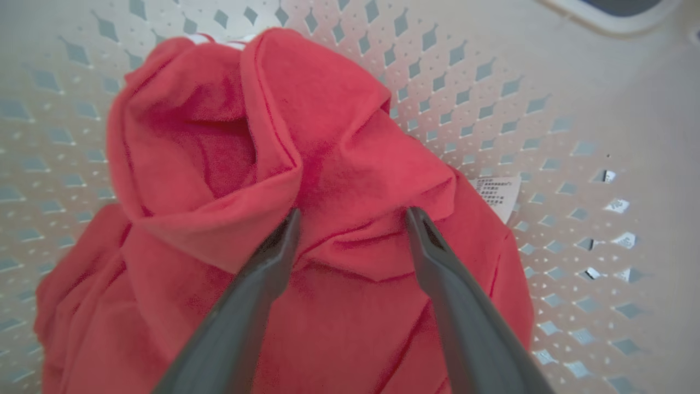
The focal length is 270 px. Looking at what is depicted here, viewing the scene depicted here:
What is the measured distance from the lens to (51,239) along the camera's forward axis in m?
0.15

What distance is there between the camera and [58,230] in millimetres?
156

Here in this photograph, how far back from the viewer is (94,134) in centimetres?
16.4
